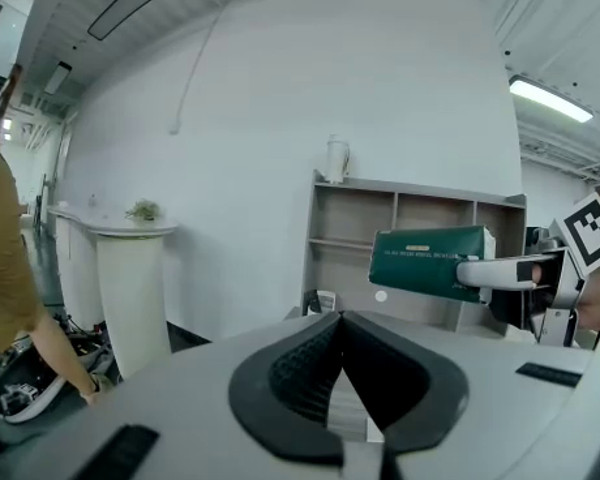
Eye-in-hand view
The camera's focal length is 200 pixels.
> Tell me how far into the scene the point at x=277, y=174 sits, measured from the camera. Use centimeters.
Approx. 89.1 centimeters
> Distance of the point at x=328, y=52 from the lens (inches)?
Approx. 30.1 inches
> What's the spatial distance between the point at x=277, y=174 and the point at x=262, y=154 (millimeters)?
Approx. 131 millimeters
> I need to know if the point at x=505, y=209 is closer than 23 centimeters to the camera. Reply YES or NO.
NO
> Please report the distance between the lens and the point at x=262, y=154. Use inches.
Approx. 35.7 inches
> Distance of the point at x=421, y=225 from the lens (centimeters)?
Approx. 70.6 centimeters
